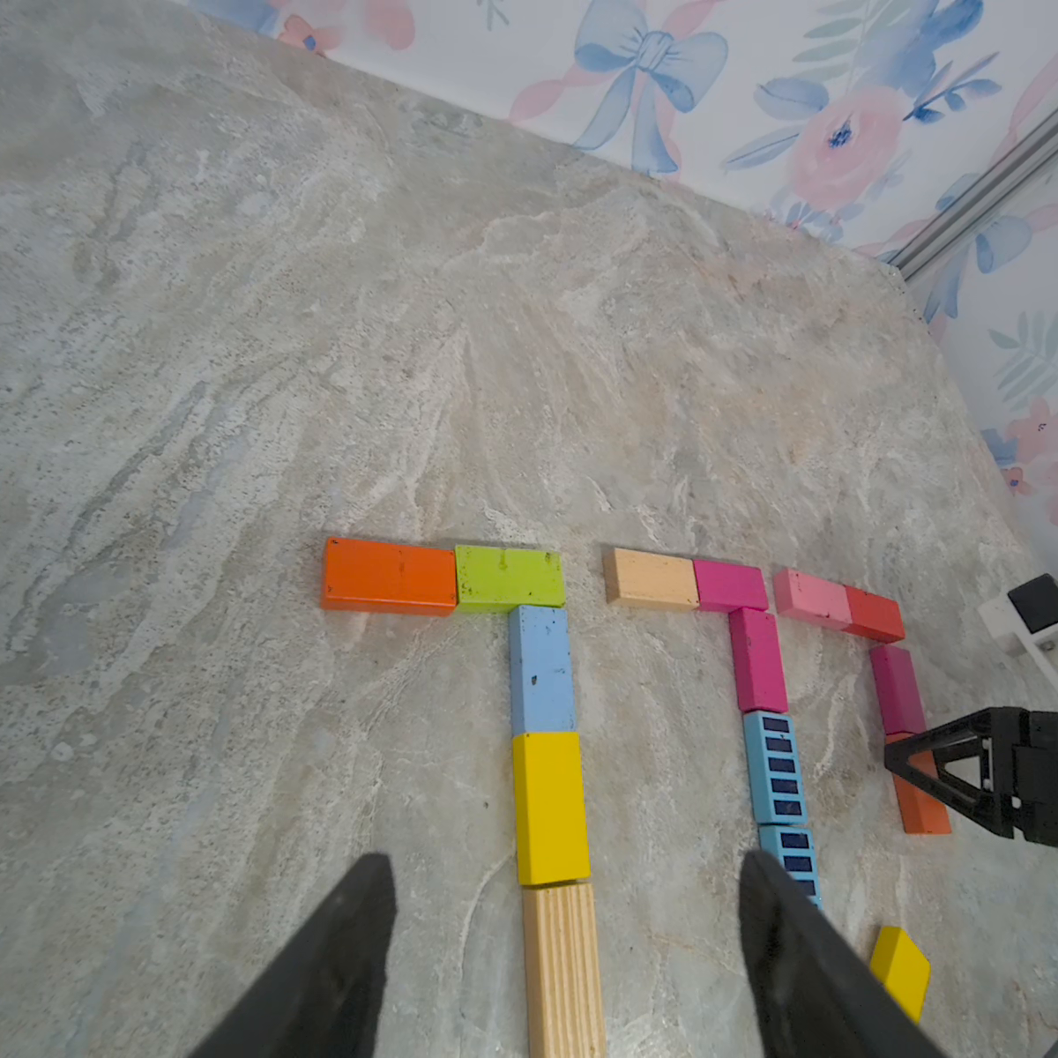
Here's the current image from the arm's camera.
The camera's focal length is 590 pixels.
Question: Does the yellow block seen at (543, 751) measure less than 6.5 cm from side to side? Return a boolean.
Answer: true

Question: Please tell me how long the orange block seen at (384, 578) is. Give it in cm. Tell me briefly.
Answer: At full length, the orange block seen at (384, 578) measures close to 6.0 cm.

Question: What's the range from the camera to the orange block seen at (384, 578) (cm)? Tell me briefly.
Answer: Along the camera's viewing axis, the orange block seen at (384, 578) is 28.0 cm out.

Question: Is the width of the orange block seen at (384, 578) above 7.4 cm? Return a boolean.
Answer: false

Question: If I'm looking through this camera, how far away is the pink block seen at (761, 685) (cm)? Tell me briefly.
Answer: Looking through the camera, the pink block seen at (761, 685) is about 36.7 cm away.

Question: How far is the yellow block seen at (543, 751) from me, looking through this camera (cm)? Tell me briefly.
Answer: Along the camera's viewing axis, the yellow block seen at (543, 751) is 28.4 cm out.

